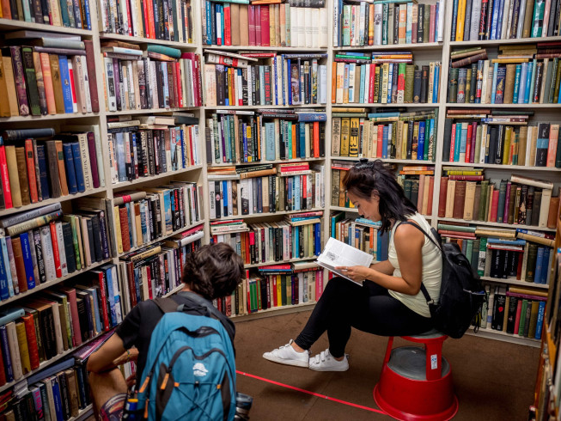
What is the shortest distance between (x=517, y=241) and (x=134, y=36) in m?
2.57

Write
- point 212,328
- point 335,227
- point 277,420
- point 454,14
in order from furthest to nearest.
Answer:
point 335,227 > point 454,14 > point 277,420 > point 212,328

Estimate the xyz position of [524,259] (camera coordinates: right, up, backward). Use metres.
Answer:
(1.56, -0.32, -2.89)

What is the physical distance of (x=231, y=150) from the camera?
3.06m

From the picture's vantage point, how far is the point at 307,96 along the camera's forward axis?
3.21 meters

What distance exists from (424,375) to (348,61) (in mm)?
2086

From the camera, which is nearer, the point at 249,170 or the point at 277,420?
the point at 277,420

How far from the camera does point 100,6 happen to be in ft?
7.03

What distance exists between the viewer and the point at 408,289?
6.90 ft

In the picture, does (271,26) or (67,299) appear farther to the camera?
(271,26)

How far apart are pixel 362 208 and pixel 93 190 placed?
1321 millimetres

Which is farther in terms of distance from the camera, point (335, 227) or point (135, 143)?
point (335, 227)

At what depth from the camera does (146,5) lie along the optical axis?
2461mm

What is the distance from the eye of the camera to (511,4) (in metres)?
2.66

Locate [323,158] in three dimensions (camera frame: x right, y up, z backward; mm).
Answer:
(315, 380, -3322)

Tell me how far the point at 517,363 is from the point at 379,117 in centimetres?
179

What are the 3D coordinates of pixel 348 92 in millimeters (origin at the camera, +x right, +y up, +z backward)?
(476, 828, -3184)

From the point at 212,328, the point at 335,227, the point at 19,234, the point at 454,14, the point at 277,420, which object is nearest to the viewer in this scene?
the point at 212,328

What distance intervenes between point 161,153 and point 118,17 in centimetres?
74

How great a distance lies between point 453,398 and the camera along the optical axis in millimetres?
2342

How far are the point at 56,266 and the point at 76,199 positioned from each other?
1.50ft

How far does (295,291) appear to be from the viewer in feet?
11.2

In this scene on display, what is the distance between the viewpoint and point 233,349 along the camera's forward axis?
1.51 meters
